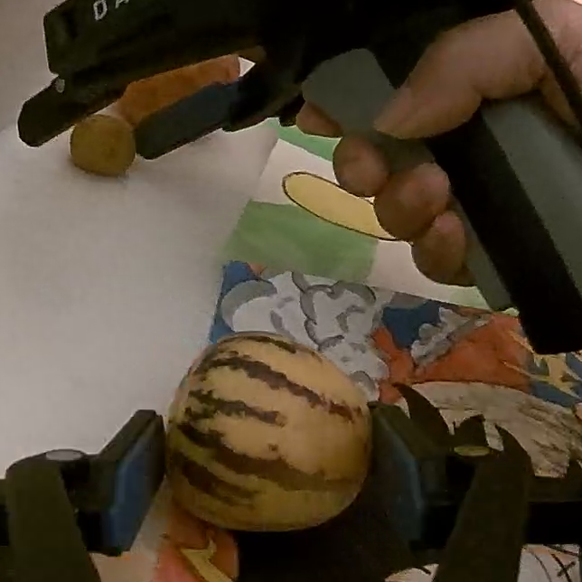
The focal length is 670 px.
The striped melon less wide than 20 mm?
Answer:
nope
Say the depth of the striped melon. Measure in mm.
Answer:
127 mm
